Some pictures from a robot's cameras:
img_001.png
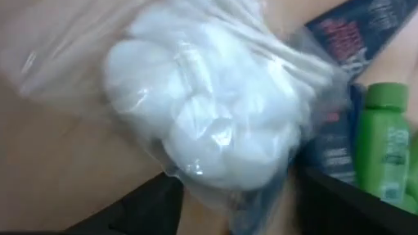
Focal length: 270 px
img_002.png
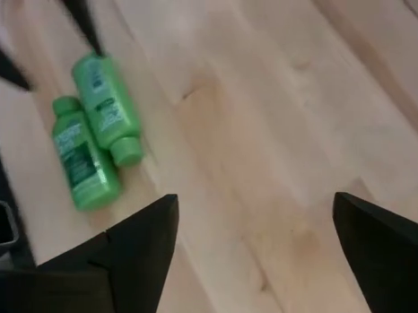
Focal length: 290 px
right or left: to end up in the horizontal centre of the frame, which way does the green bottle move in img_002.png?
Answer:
right
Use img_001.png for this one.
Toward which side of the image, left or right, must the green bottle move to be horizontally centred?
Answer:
left
